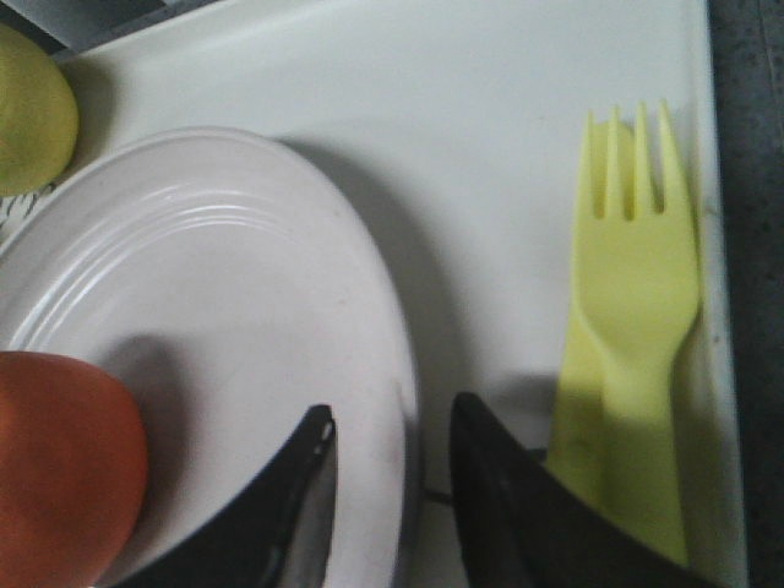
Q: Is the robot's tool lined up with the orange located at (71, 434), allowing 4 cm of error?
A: no
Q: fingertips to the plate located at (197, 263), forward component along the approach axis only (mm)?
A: Roughly 95 mm.
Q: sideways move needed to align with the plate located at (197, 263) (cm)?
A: 6.8 cm left or so.
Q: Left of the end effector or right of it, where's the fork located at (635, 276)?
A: Right.
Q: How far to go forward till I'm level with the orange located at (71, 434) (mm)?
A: The orange located at (71, 434) is 28 mm ahead.
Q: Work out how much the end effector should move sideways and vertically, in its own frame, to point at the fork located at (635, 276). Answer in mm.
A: Move the gripper 48 mm right and 28 mm up.
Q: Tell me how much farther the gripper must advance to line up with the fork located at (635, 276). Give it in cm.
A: Approximately 2.0 cm.
